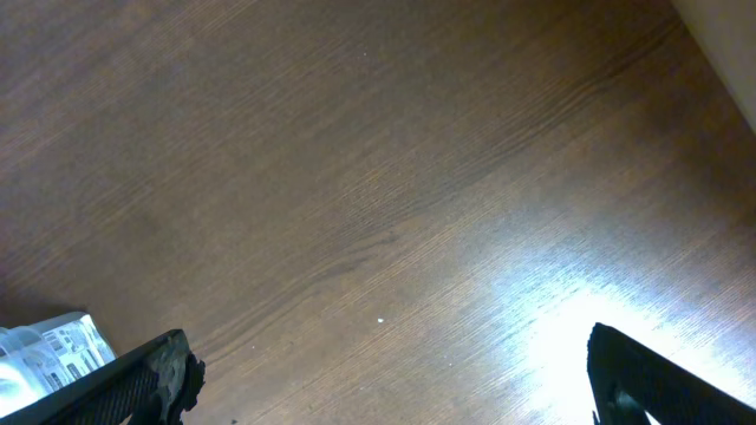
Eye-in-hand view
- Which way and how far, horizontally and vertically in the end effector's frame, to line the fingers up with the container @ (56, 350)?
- Move the gripper 11.0 inches left and 6.9 inches down.
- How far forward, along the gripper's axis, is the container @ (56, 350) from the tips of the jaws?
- 6.9 inches ahead.
